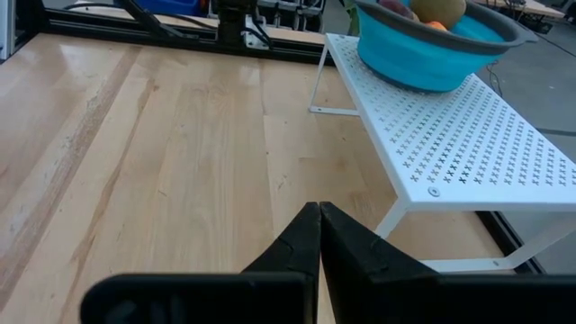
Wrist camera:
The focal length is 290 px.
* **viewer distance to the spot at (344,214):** 9.2 cm
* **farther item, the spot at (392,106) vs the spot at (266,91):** the spot at (266,91)
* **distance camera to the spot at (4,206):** 30.3 cm
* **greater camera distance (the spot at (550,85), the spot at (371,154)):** the spot at (550,85)
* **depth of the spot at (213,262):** 30.2 cm
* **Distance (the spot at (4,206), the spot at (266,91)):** 40.1 cm
